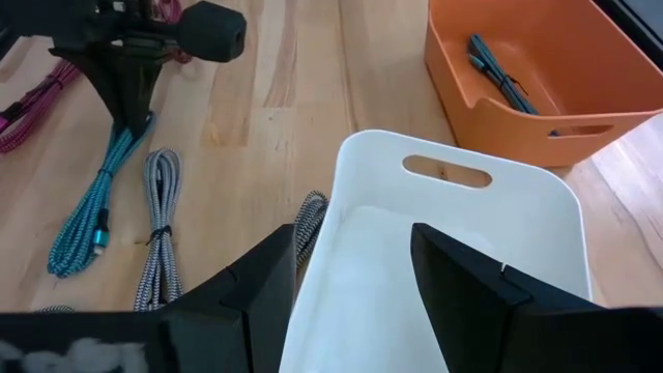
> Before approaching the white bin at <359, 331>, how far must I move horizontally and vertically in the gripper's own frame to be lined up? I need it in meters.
right by 0.008; down by 0.110
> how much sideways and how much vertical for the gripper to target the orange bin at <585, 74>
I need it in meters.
right by 0.226; up by 0.043
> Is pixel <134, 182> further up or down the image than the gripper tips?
up
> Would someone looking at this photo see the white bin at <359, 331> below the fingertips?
yes
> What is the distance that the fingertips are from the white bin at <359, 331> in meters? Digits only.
0.134
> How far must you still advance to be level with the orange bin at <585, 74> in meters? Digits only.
0.232
